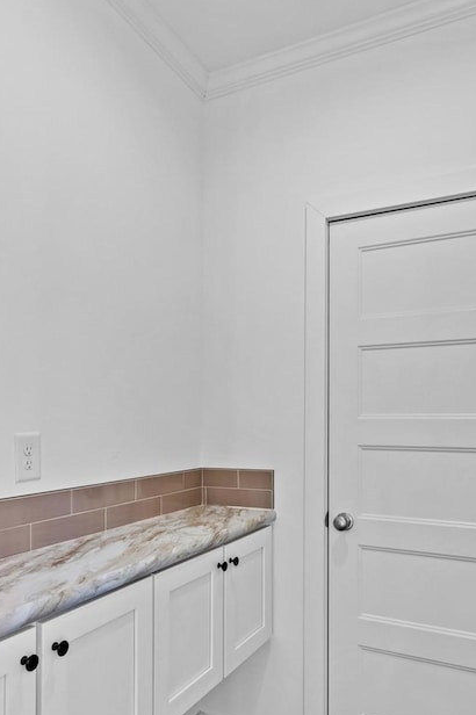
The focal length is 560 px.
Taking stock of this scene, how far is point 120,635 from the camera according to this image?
129 centimetres

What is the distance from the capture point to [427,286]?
1935 mm

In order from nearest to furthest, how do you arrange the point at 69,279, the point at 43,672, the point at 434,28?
the point at 43,672 < the point at 69,279 < the point at 434,28

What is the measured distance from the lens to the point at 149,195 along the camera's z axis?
207 centimetres

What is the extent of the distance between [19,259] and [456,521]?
1577mm

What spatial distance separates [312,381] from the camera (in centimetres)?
207

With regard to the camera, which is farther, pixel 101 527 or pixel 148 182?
pixel 148 182

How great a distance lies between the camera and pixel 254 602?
195 centimetres

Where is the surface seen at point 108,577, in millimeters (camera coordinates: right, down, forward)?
(-300, 511, 1249)

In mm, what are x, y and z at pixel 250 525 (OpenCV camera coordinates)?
(42, 592, 1914)

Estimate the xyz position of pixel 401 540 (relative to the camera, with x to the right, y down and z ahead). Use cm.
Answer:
(56, 64, 190)

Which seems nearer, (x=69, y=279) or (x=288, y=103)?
(x=69, y=279)

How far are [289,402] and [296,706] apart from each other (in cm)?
114

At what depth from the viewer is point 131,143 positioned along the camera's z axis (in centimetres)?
200

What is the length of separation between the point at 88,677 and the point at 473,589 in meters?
1.25

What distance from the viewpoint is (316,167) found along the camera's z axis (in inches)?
85.8

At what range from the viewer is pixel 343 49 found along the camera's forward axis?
2159 millimetres

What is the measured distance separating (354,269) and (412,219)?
0.83ft

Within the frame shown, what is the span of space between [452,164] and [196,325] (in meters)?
1.10

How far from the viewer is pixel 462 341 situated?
186 centimetres

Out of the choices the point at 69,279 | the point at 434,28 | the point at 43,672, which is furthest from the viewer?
the point at 434,28

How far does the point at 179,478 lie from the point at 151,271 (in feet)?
2.60

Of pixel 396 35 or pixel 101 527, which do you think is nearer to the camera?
pixel 101 527
